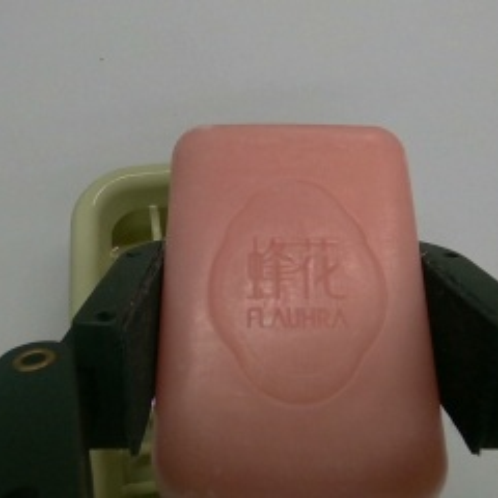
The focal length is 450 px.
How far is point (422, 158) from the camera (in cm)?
19.7
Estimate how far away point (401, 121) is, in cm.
20.6
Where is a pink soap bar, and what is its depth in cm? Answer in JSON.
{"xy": [297, 405], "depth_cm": 7.4}
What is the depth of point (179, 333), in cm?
8.0
